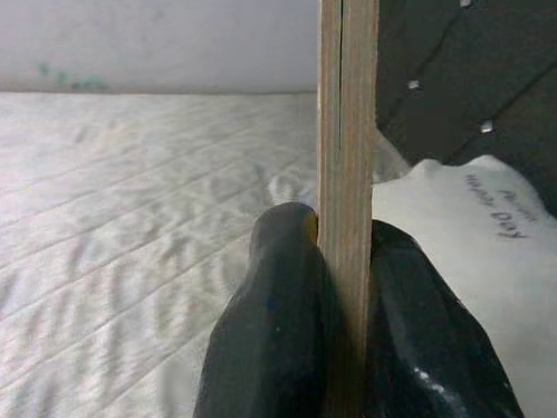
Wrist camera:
[INFO] the spot at (511, 220) distance from lens: 51.2 cm
[INFO] the spot at (342, 364) distance from lens: 7.7 cm
[INFO] the spot at (366, 195) distance from lens: 7.5 cm
[INFO] the spot at (42, 129) distance from lens: 107.1 cm
[INFO] the spot at (544, 125) distance from lens: 61.6 cm
[INFO] the spot at (84, 100) distance from lens: 123.8 cm
